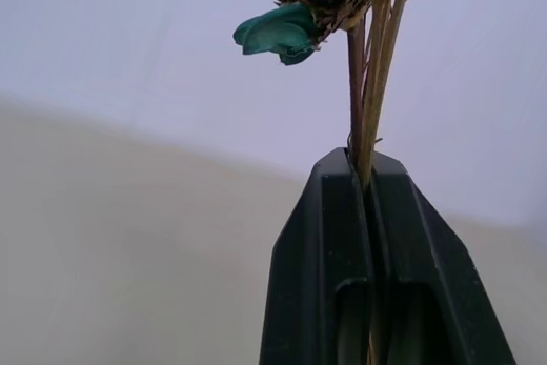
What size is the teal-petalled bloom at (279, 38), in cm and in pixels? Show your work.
Real size ~ 1.9 cm
Opposite edges: (243, 53), (315, 24)
Size in the image = sqrt((315 - 243)**2 + (53 - 24)**2) = 78 px
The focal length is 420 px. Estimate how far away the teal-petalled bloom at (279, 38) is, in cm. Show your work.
Depth = focal length * real size / size in the image = 420 * 1.9 / 78 = 10.2 cm
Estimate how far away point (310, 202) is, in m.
0.073
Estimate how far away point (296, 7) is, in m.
0.098
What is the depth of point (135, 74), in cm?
52.0
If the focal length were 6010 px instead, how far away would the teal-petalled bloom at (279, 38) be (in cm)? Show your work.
Depth = focal length * real size / size in the image = 6010 * 1.9 / 78 = 146.4 cm
